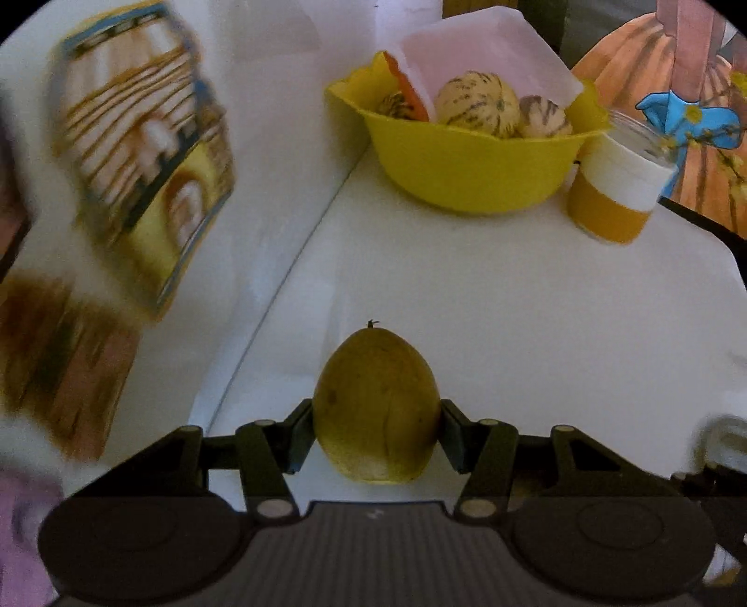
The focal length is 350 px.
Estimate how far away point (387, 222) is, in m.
0.25
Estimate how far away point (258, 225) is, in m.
0.17
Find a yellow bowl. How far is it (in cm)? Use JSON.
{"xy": [471, 172], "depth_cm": 20.7}
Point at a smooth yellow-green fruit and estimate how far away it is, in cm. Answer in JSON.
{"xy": [376, 402], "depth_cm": 12.0}
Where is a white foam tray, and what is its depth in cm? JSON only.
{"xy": [486, 55], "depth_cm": 18.3}
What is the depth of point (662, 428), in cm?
15.4
